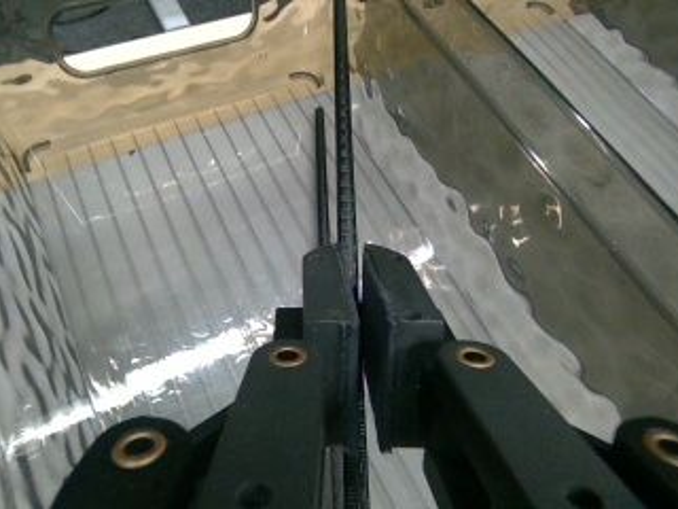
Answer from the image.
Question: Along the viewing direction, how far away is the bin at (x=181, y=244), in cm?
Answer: 19.0 cm

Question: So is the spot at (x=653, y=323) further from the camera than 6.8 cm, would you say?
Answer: yep

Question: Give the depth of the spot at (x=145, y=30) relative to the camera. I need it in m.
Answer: 0.184 m

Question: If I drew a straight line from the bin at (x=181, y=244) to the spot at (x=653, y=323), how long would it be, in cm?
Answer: 16.4 cm

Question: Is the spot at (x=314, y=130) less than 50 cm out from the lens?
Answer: yep

